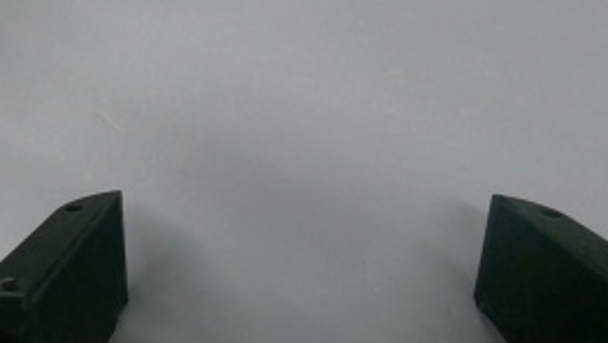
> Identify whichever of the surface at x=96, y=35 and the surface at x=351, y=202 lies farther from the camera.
The surface at x=96, y=35
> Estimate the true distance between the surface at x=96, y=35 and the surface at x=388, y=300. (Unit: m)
Approximately 0.103 m
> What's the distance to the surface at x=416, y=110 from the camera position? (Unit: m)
Approximately 0.130 m
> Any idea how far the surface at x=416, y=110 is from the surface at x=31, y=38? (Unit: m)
Approximately 0.105 m
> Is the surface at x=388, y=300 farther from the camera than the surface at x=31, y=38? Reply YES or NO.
NO
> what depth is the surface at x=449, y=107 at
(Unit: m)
Approximately 0.132 m
